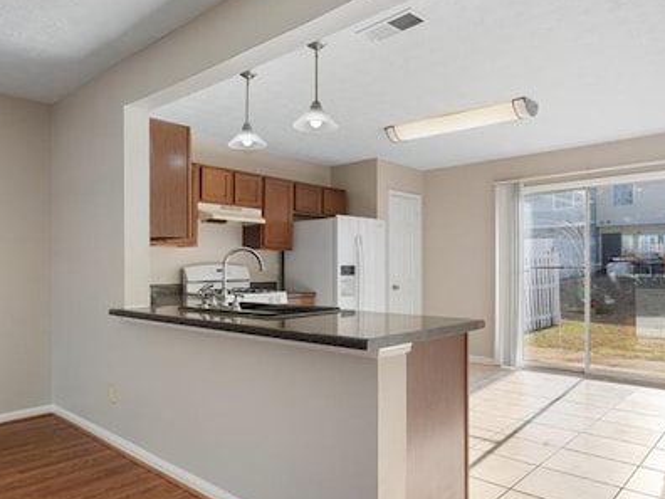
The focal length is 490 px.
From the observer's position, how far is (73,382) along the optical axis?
11.4 feet

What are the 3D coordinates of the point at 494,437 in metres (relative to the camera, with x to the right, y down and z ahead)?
(1.08, 1.27, 3.42)

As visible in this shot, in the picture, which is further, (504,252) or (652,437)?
(504,252)

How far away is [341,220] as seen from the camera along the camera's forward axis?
16.5ft

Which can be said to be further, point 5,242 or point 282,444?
point 5,242

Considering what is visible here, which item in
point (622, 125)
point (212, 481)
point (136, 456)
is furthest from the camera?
point (622, 125)

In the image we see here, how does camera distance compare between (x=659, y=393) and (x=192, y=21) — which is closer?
(x=192, y=21)

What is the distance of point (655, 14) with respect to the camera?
8.54ft

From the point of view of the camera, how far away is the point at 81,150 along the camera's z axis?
339cm

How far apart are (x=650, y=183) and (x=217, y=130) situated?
167 inches

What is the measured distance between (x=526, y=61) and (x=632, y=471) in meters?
2.44

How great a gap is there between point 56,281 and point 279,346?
2.47 meters

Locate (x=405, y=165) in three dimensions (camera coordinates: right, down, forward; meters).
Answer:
(0.87, -1.03, 6.14)

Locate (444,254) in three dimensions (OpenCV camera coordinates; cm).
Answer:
(138, 6, 633)

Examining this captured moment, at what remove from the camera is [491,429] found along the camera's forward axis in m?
3.59

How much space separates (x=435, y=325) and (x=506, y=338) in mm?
4097

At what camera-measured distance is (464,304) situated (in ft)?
20.2

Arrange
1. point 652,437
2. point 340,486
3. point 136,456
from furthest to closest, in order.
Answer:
point 652,437
point 136,456
point 340,486

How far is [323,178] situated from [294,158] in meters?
0.56

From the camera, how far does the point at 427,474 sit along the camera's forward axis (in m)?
2.12

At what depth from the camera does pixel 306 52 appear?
9.45ft

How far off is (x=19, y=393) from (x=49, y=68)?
2.37 meters

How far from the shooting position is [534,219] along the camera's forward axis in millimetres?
5832
